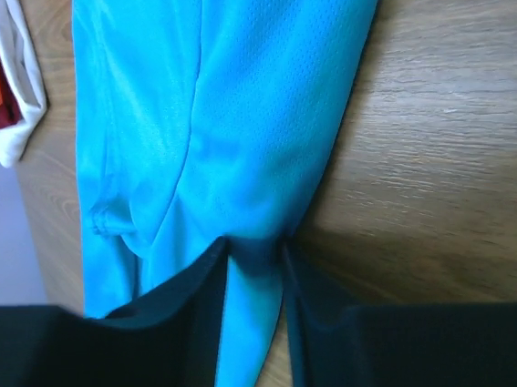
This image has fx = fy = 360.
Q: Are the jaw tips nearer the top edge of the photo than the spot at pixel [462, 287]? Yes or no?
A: Yes.
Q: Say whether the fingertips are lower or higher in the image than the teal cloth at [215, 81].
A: Lower.
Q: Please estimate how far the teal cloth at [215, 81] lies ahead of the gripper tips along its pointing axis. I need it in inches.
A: About 1.3 inches.
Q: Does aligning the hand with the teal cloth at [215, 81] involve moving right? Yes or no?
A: No.
